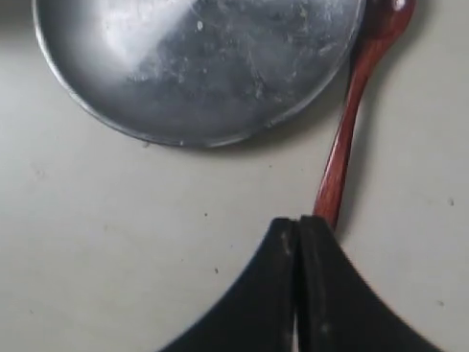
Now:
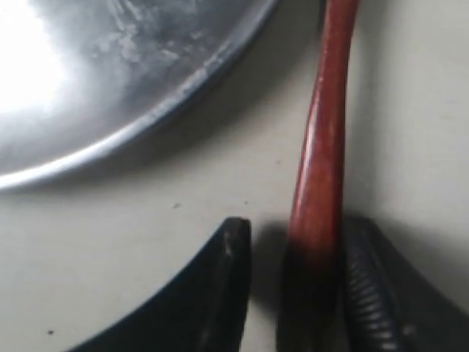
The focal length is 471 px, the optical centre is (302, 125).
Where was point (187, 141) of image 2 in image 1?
[277, 139]
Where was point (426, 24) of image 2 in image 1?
[394, 101]
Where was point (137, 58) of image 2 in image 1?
[262, 99]
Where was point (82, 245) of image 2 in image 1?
[224, 180]
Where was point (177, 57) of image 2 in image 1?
[281, 100]
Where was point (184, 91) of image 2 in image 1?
[285, 116]
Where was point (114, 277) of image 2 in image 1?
[236, 196]
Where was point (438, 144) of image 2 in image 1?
[393, 157]
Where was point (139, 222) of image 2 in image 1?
[251, 173]
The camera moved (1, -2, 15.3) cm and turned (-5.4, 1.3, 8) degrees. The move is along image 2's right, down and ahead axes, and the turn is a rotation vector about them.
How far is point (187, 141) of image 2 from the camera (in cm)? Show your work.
In image 1: (277, 139)
Lens distortion: small
Without the rotation = (277, 139) rotated by (5.4, -1.3, -8) degrees = (265, 99)
Parallax in x = 265 - 187 = 78 px
Pixels from centre = 265 - 302 = -37 px
Depth = (focal length * move right - pixels from centre * move ahead) / parallax = (471 * 1 - (-37) * 15.3) / 78 = (471 - (-566.1)) / 78 = 1037.1 / 78 = 13.3 cm
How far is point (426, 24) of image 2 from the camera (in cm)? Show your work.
In image 1: (394, 101)
Lens distortion: small
Without the rotation = (394, 101) rotated by (5.4, -1.3, -8) degrees = (377, 45)
Parallax in x = 377 - 426 = -49 px
Pixels from centre = 377 - 302 = 75 px
Depth = (focal length * move right - pixels from centre * move ahead) / parallax = (471 * 1 - 75 * 15.3) / (-49) = (471 - 1147.5) / (-49) = -676.5 / (-49) = 13.8 cm
